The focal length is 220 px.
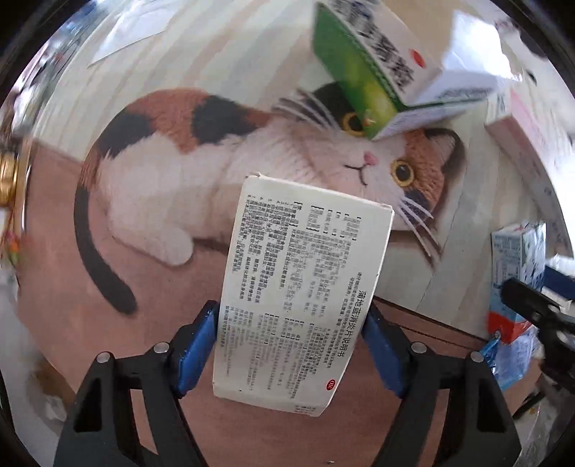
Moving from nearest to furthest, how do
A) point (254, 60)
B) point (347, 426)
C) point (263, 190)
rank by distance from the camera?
1. point (263, 190)
2. point (254, 60)
3. point (347, 426)

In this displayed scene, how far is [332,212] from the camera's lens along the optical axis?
0.10m

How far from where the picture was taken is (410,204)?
13.4 centimetres

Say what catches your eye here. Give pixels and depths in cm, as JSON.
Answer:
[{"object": "white leaflet-printed medicine box", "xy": [306, 284], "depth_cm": 9.9}]

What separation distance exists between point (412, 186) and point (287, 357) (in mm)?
133

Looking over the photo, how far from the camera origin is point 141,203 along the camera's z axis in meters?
0.13

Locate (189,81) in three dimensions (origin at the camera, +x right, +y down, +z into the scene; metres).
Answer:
(-0.078, -0.122, 0.123)

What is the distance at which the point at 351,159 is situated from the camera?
0.13 metres

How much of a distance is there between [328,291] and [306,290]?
0.40 inches

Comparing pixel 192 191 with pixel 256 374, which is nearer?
pixel 256 374

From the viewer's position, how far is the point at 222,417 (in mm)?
142

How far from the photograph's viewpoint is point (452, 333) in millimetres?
140

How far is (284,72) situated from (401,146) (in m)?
0.10

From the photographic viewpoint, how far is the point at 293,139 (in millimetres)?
131

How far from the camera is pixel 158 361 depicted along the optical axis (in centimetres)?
6.2

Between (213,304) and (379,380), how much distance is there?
0.456ft

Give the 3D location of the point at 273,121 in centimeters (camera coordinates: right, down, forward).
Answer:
(-1.2, -7.8, 12.8)

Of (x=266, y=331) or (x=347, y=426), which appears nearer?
(x=266, y=331)
